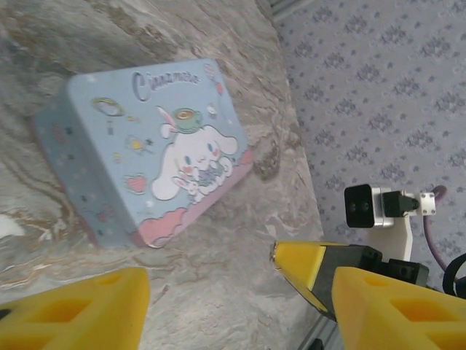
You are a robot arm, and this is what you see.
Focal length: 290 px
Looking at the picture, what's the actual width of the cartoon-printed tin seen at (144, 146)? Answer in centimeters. Roughly 12.9 centimeters.
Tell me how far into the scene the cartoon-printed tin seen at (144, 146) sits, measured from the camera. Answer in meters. 0.215 meters.
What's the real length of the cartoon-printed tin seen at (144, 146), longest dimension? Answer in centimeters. My estimate is 18.3 centimeters.
